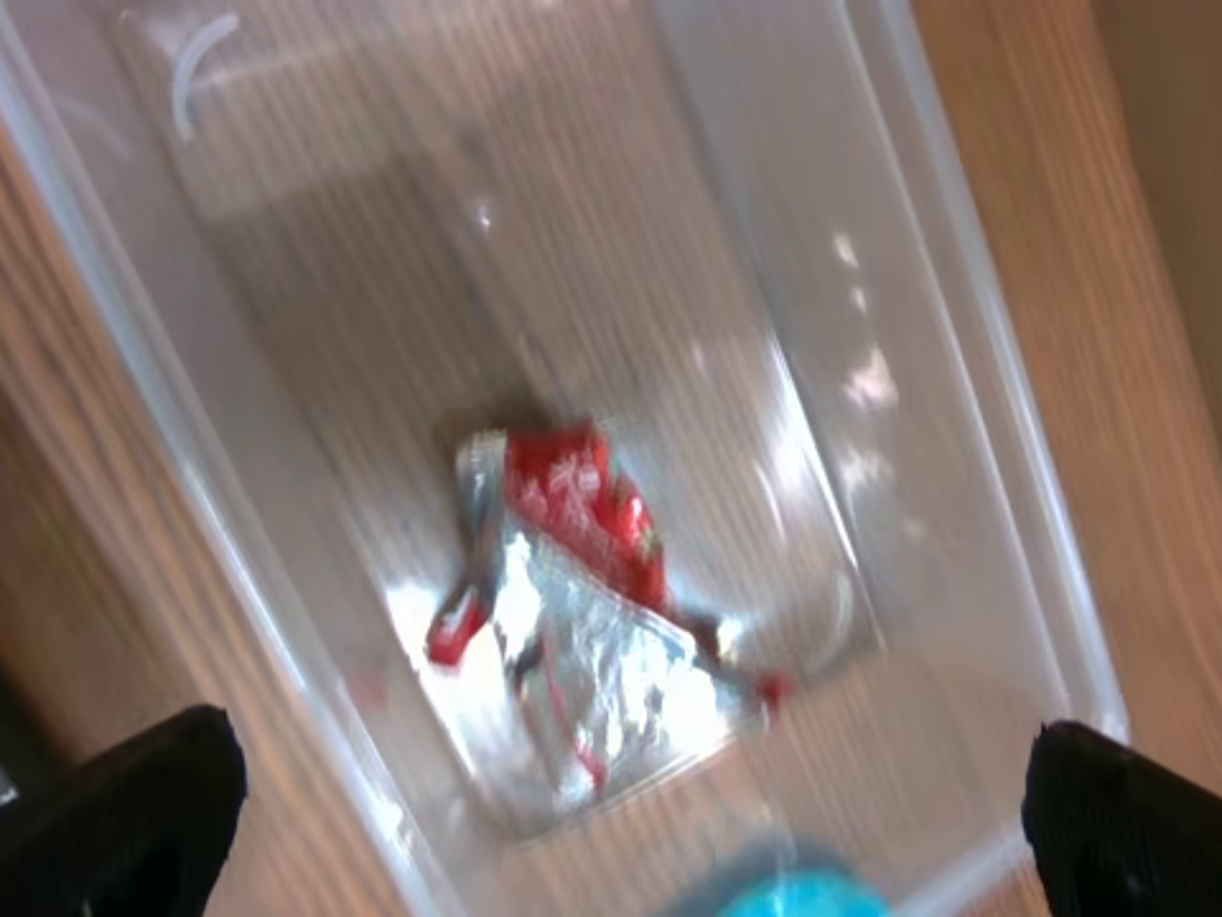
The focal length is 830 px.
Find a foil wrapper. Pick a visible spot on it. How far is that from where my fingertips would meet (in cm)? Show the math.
Where the fingertips would meet: at (629, 753), depth ≈ 9.5 cm
Foil wrapper: at (630, 699), depth ≈ 28.8 cm
Ahead = object depth - fingertip depth = 28.8 - 9.5 = 19.3 cm
Right of the fingertips ≈ -0.2 cm
Down from the fingertips ≈ 4.9 cm
Straight-line distance = √(ahead² + right² + down²) = √(19.3² + (-0.2)² + 4.9²) = 19.9 cm
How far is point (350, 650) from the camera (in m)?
0.267
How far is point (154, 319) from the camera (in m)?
0.246
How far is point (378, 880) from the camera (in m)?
0.273
